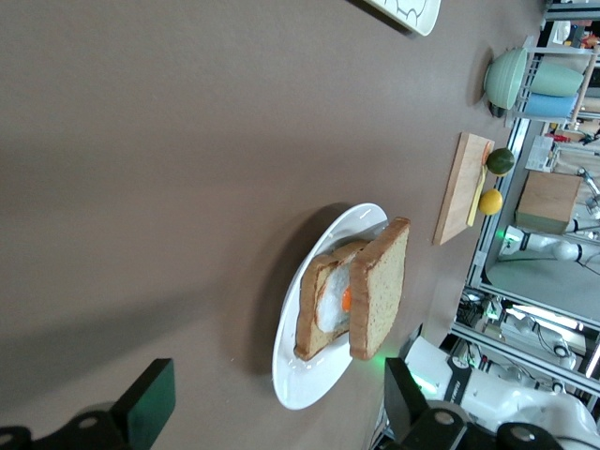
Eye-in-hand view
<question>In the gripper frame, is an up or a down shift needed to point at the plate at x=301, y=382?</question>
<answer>Down.</answer>
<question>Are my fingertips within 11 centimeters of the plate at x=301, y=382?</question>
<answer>No.</answer>
